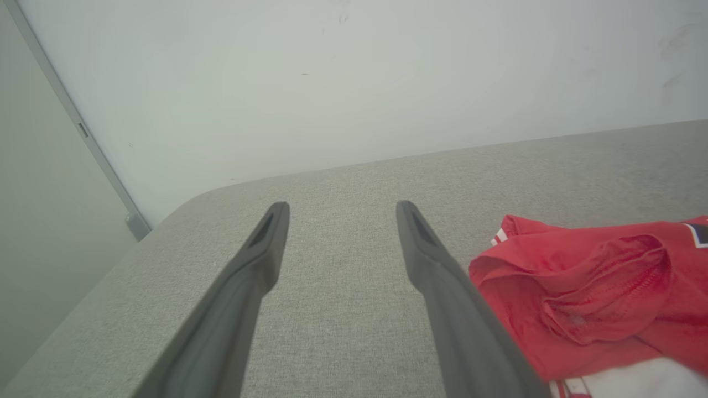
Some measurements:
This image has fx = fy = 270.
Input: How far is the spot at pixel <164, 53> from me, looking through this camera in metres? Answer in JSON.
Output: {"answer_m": 0.611}
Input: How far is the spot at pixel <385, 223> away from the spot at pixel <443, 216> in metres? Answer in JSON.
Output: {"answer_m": 0.067}
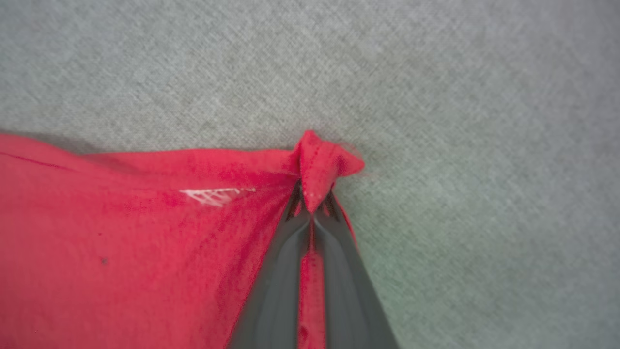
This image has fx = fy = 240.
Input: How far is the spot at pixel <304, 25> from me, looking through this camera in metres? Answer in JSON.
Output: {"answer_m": 0.085}
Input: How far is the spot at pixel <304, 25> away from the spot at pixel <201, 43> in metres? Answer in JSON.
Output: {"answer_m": 0.038}
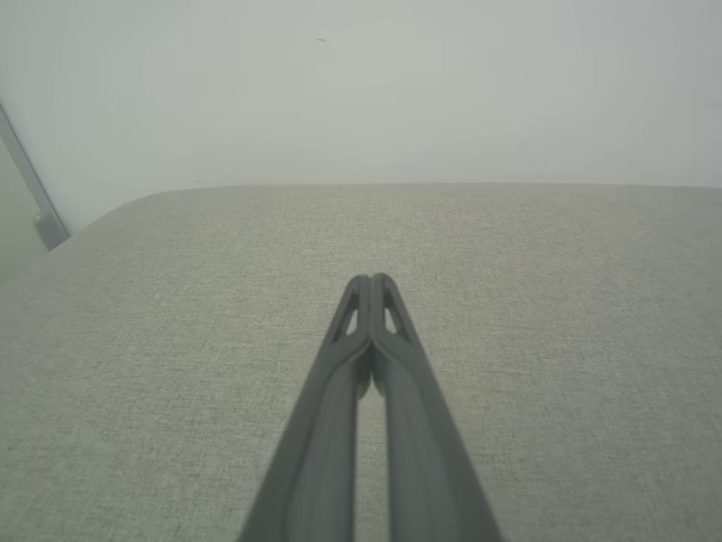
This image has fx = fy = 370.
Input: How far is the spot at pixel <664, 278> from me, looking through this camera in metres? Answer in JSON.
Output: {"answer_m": 0.271}
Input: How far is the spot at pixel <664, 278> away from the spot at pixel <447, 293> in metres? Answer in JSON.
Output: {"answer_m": 0.175}
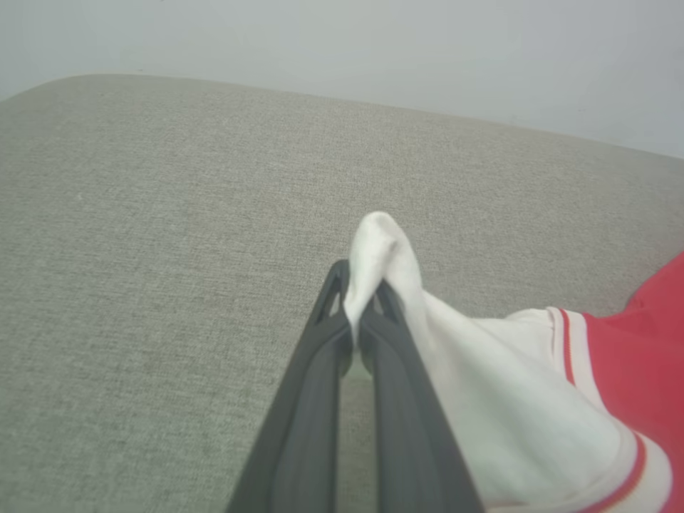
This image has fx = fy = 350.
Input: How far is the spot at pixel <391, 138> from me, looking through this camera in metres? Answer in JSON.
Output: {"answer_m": 0.319}
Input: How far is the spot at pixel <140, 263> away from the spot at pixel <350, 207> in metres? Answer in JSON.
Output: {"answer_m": 0.127}
